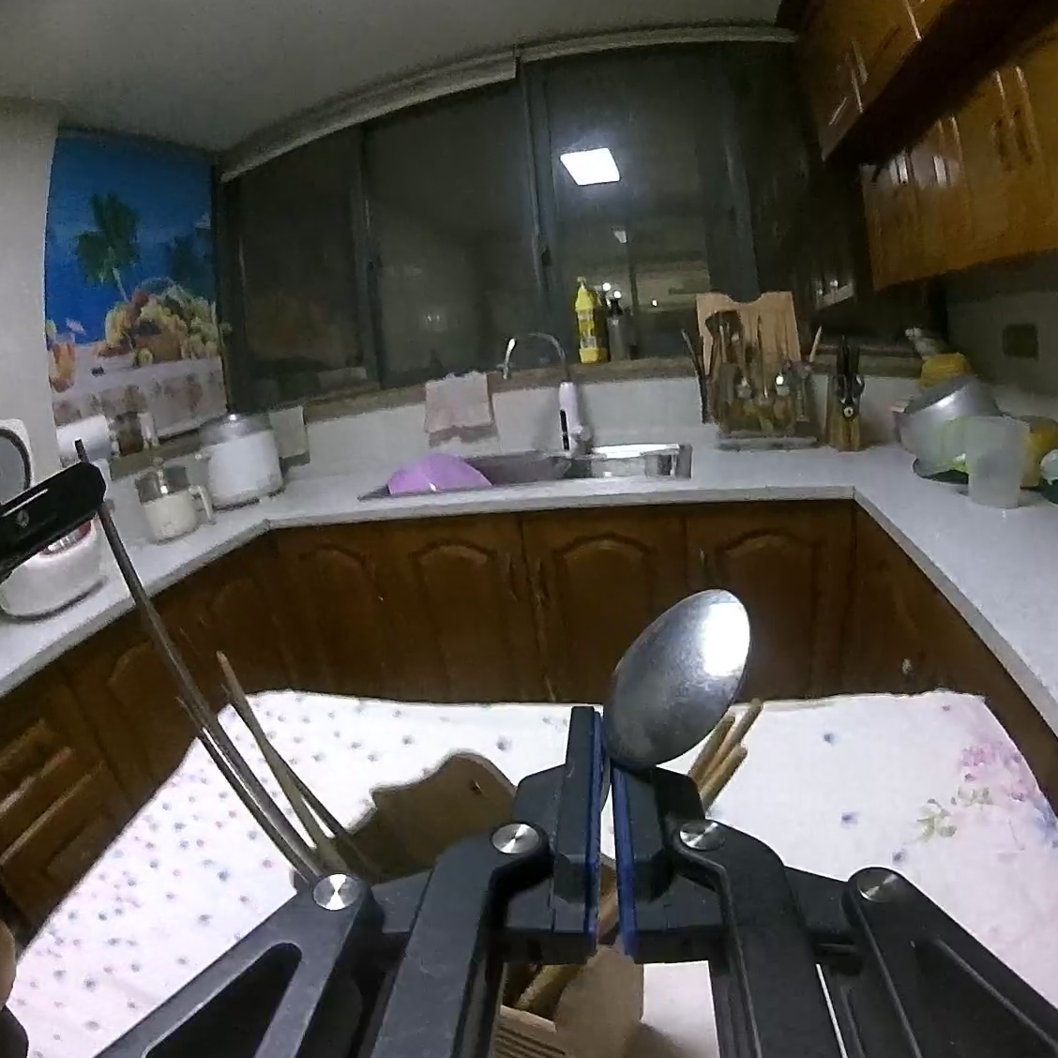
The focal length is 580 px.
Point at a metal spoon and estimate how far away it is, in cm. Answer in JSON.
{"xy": [676, 681], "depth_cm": 9.9}
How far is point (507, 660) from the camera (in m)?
1.371
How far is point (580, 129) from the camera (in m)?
1.496
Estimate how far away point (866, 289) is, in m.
1.511
